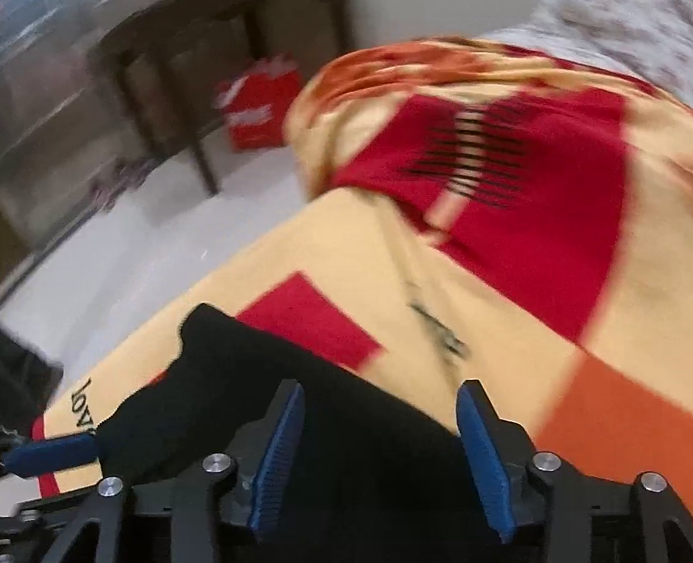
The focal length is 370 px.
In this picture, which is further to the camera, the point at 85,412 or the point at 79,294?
the point at 79,294

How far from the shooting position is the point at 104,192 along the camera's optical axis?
5.544 feet

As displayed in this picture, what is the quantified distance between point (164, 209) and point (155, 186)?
0.28 meters

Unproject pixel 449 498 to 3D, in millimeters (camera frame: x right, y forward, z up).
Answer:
(41, 131, -89)

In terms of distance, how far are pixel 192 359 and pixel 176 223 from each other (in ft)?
4.43

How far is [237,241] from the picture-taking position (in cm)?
120.5

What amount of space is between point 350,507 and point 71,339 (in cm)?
140.0

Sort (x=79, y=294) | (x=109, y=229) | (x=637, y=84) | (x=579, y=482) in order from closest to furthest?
(x=579, y=482) → (x=637, y=84) → (x=79, y=294) → (x=109, y=229)

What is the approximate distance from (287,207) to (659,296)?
1.20 m

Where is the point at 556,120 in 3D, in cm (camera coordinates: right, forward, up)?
(14.8, 22.1, 11.8)

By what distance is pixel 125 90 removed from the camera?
1.44 metres

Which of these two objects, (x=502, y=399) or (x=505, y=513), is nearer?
(x=505, y=513)

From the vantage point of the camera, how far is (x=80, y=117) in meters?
1.49

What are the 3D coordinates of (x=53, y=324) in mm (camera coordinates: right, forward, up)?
(-1197, 1176, -156)

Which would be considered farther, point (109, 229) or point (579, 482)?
point (109, 229)

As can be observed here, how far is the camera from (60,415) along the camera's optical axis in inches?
8.16

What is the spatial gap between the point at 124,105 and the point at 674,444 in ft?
7.00

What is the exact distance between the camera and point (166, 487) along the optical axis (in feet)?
0.23

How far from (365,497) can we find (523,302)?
0.449 feet

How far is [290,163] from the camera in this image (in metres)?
1.48

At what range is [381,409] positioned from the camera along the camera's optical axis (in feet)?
0.53

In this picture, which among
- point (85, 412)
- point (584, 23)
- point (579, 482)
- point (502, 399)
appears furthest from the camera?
point (584, 23)

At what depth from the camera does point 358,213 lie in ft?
0.92
